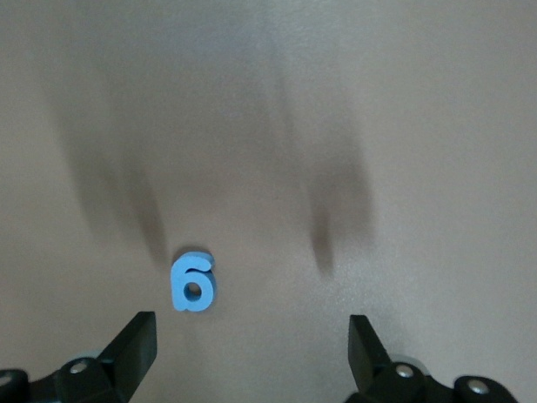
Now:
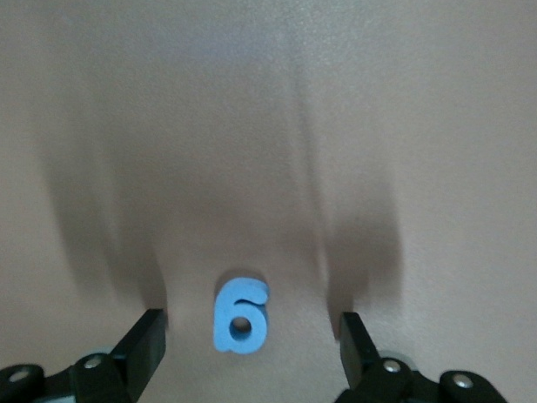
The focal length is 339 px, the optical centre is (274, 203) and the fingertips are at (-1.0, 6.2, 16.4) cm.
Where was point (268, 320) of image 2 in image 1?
[215, 282]
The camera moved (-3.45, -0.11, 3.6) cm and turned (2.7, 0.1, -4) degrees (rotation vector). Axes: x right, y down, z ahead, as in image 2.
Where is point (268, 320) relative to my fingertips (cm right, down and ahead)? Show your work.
Match in image 1: (215, 282)
Lens distortion: small
Without the rotation = (215, 282) rotated by (-2.7, -0.1, 4) degrees = (208, 295)
Parallax in x = 208 - 268 = -60 px
Pixels from centre = 208 - 274 = -66 px
Depth = (focal length * move right - pixels from centre * move ahead) / parallax = (339 * (-3.45) - (-66) * 3.6) / (-60) = (-1169.55 - (-237.6)) / (-60) = -931.95 / (-60) = 15.5 cm
Right of the camera = (x - centre x) * depth / focal length = (268 - 274) * 15.5 / 339 = -0.3 cm
Down from the camera = (y - centre y) * depth / focal length = (320 - 203) * 15.5 / 339 = 5.3 cm
From the fingertips = (right, down, depth) - fingertips = (-0.3, 5.3, 15.5) - (-1.0, 6.2, 16.4) = (0.7, -0.9, -0.9) cm
Between the fingers? yes
